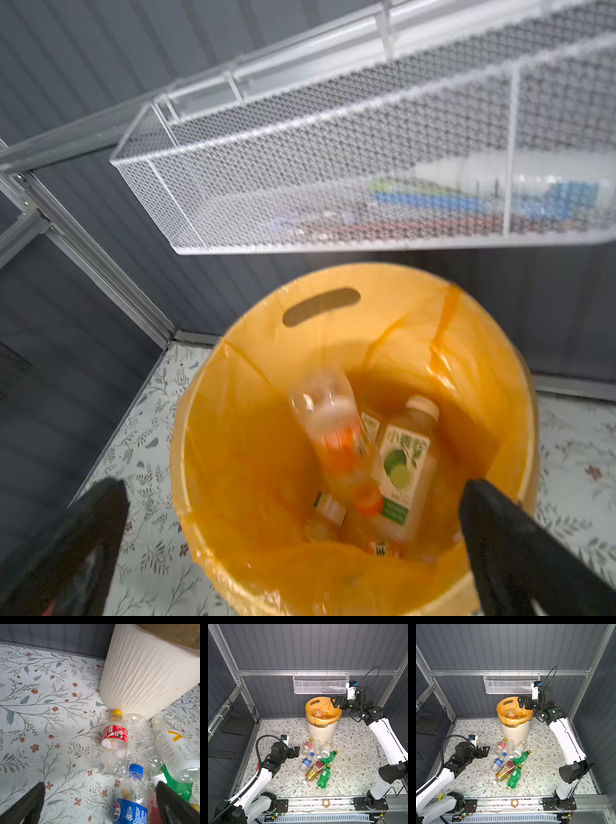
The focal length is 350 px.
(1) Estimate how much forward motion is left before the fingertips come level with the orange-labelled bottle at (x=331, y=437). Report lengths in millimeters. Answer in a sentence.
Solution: Projected onto the approach axis, the distance from the fingertips to the orange-labelled bottle at (x=331, y=437) comes to 169mm.
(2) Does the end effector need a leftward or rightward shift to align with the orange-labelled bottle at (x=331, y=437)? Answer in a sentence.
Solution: In this image, the orange-labelled bottle at (x=331, y=437) sits on the gripper's right.
